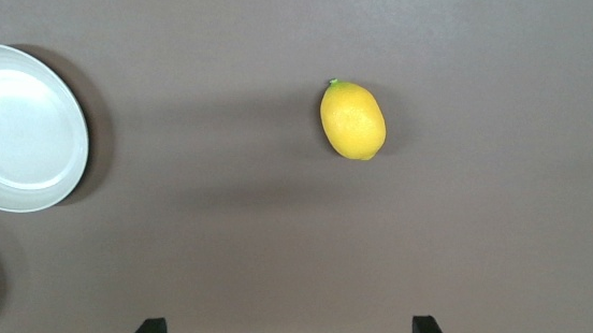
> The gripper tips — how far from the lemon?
The distance separating the lemon from the fingertips is 28.5 cm.
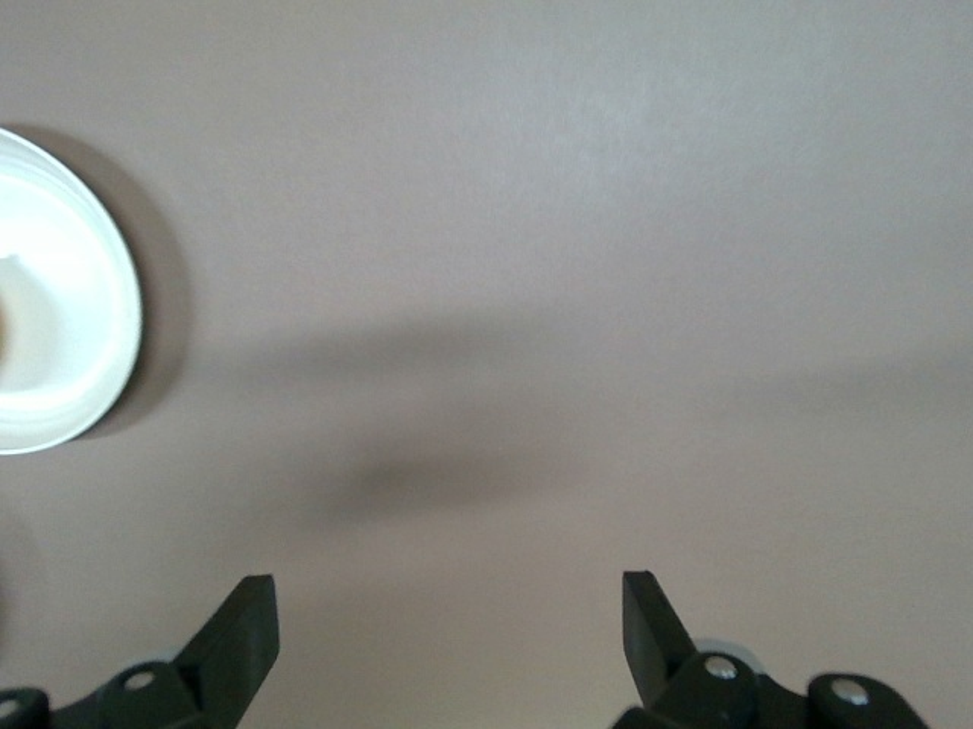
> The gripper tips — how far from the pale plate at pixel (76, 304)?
The distance separating the pale plate at pixel (76, 304) from the fingertips is 32.0 cm.
